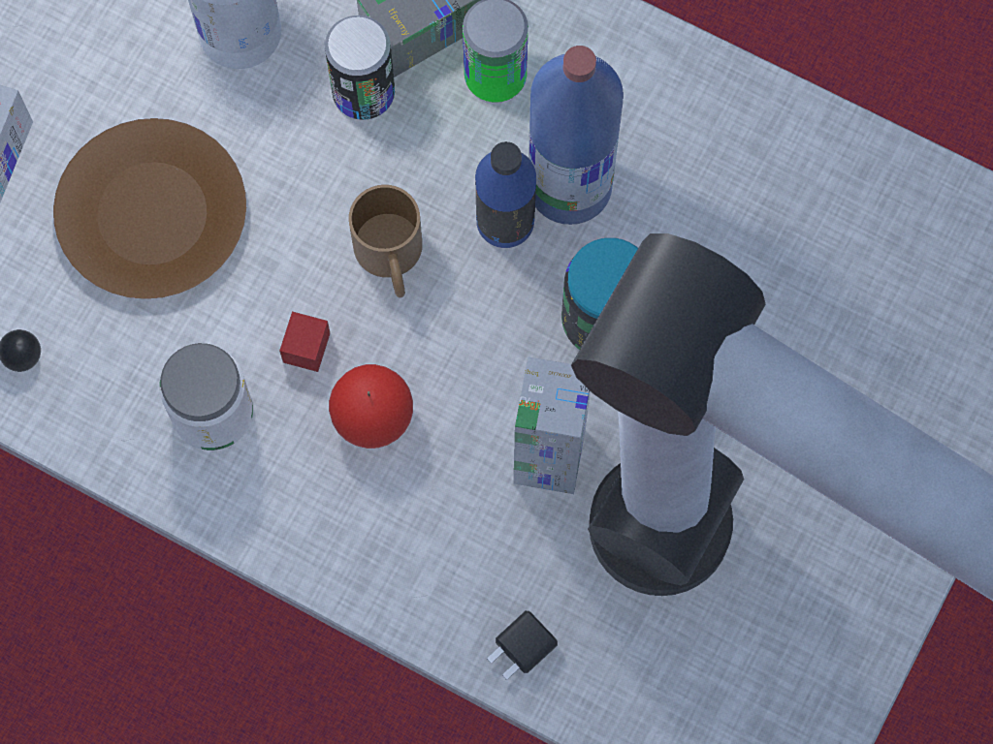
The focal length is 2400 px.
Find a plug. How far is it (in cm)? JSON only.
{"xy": [524, 643], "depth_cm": 232.7}
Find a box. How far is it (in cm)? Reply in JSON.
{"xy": [550, 426], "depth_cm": 219.2}
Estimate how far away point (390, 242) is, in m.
2.466
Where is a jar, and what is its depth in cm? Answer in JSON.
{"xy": [206, 396], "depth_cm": 230.4}
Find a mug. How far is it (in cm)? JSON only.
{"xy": [386, 232], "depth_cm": 246.9}
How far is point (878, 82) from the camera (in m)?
3.436
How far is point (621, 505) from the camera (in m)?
2.247
